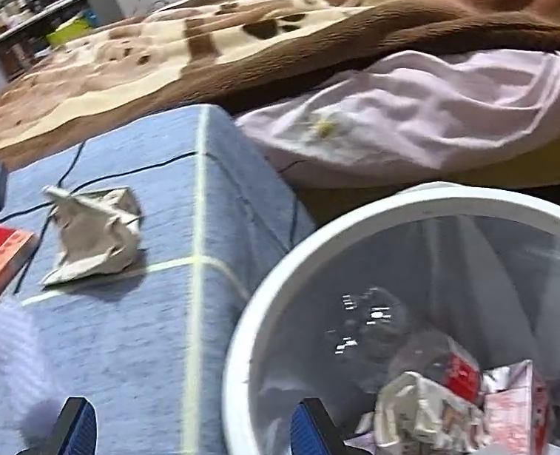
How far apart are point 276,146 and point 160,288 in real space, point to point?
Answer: 35.2 centimeters
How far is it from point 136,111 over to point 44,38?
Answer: 214.3 centimeters
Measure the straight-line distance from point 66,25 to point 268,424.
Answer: 254.3 centimeters
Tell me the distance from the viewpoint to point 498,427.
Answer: 24.7 centimeters
